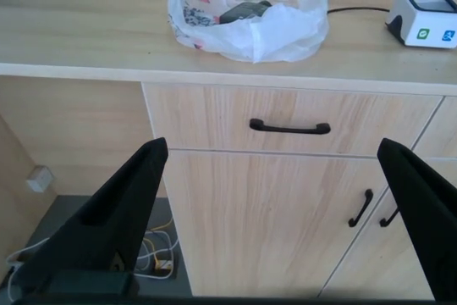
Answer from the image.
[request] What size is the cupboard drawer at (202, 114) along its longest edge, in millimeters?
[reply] Approximately 445 millimeters.
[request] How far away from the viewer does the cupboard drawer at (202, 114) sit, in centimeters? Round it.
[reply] 44 centimeters from the camera.
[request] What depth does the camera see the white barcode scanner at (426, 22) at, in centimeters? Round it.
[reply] Roughly 48 centimeters.
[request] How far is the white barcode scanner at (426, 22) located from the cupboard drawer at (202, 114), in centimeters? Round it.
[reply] 41 centimeters or so.
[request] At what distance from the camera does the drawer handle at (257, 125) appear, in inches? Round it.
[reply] It's roughly 18 inches from the lens.
